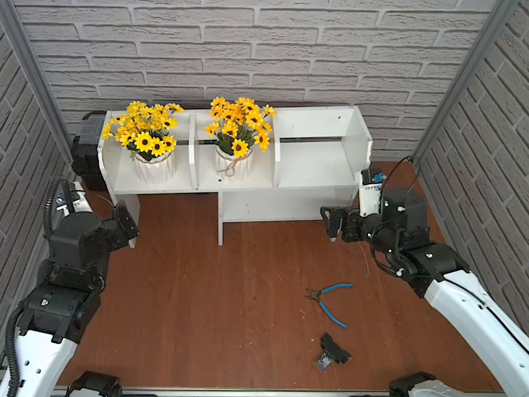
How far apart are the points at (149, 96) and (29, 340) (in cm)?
81.5
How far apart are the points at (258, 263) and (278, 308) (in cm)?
13.1
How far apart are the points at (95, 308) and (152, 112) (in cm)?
40.1
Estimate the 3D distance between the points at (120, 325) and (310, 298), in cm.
47.7
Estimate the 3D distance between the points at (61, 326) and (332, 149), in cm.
71.3
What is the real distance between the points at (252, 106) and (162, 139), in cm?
19.7
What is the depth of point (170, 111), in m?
0.78
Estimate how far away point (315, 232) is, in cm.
105.3
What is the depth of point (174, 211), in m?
1.09
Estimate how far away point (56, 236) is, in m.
0.48
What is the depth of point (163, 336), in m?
0.87
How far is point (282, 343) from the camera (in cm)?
85.5
